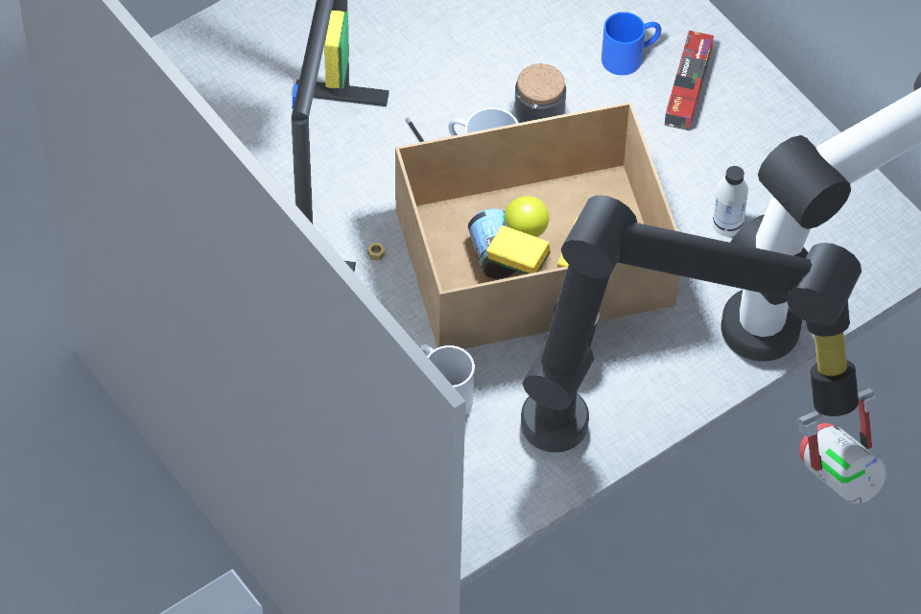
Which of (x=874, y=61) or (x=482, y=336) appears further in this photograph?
(x=874, y=61)

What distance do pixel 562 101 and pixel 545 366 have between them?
612 mm

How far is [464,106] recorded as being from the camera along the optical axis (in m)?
5.325

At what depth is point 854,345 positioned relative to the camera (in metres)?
6.015

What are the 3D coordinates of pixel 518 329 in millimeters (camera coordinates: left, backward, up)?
(-94, -5036, -37)

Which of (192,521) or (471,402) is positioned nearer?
(471,402)

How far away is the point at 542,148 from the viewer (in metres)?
5.155

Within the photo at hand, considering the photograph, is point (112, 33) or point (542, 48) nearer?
point (112, 33)

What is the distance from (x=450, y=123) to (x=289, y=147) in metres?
0.280

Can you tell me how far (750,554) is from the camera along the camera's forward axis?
18.861 feet

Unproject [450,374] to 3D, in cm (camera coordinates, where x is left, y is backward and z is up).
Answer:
(1.6, -498.8, -10.9)

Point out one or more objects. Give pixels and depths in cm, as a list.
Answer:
- jar (845, 464): 460.9 cm
- bottle (730, 202): 509.9 cm

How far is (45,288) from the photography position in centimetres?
606.2

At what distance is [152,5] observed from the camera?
21.230 feet

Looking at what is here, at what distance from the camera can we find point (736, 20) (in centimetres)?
647.1

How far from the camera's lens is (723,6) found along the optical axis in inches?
255.61

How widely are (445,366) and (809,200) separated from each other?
65.8 cm

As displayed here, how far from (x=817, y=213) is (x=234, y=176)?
2.932 ft
